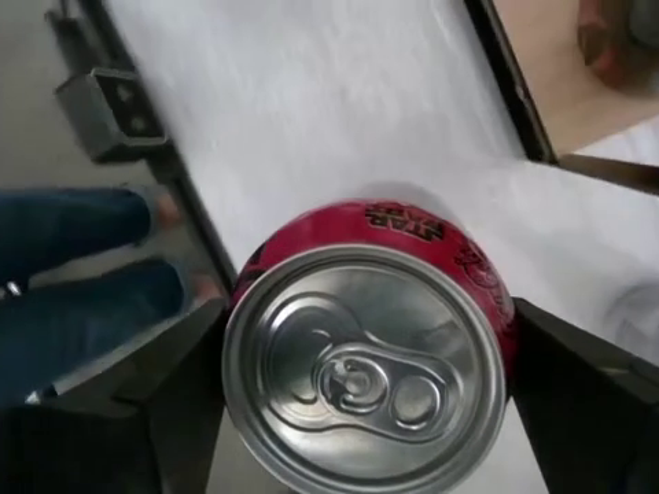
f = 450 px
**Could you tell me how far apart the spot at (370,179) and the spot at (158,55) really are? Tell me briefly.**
They're about 153mm apart.

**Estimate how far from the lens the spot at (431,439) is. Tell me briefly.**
Approximately 86mm.

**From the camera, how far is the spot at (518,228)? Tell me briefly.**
It's 257mm away.

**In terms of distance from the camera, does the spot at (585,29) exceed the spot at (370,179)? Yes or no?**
no

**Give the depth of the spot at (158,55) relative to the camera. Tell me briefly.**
Somewhere near 275mm.

